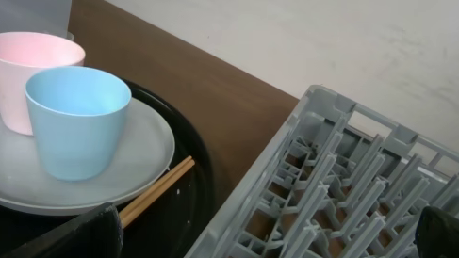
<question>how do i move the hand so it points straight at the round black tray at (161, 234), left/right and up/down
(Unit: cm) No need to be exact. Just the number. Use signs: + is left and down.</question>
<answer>(9, 14)</answer>
